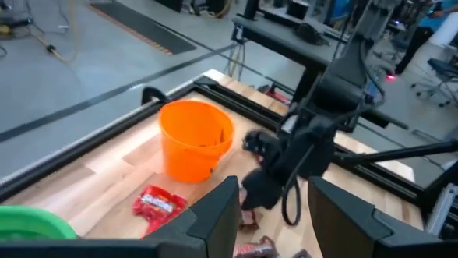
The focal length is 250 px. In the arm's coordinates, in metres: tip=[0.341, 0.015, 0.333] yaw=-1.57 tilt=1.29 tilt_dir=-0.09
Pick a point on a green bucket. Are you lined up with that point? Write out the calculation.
Green bucket: at (28, 223)
Spot straight below the gripper: below the picture
Error right in the picture ≈ -0.188 m
Error up in the picture ≈ 0.083 m
Picture right, in the arm's axes = (cos(yaw), sin(yaw)) = (cos(-1.57), sin(-1.57)) = (0.001, -1.000)
Picture up, in the arm's axes = (-sin(yaw), cos(yaw)) = (1.000, 0.001)
Move = error right * picture right + error up * picture up = -0.188 * (0.001, -1.000) + 0.083 * (1.000, 0.001) = (0.083, 0.188) m
Goal = tip + move = (0.341, 0.015) + (0.083, 0.188) = (0.424, 0.203) m
Distance to move = sqrt(0.083^2 + 0.188^2) = 0.206 m
Lined up (within 0.02 m)? 0.206 >= 0.02, so no
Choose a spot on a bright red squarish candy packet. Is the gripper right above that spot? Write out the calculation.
Bright red squarish candy packet: at (158, 206)
Spot straight below the gripper: below the picture
Error right in the picture ≈ -0.080 m
Error up in the picture ≈ 0.210 m
Picture right, in the arm's axes = (cos(yaw), sin(yaw)) = (cos(-1.57), sin(-1.57)) = (0.001, -1.000)
Picture up, in the arm's axes = (-sin(yaw), cos(yaw)) = (1.000, 0.001)
Move = error right * picture right + error up * picture up = -0.080 * (0.001, -1.000) + 0.210 * (1.000, 0.001) = (0.210, 0.080) m
Goal = tip + move = (0.341, 0.015) + (0.210, 0.080) = (0.551, 0.095) m
Distance to move = sqrt(0.210^2 + 0.080^2) = 0.225 m
Lined up (within 0.02 m)? 0.225 >= 0.02, so no
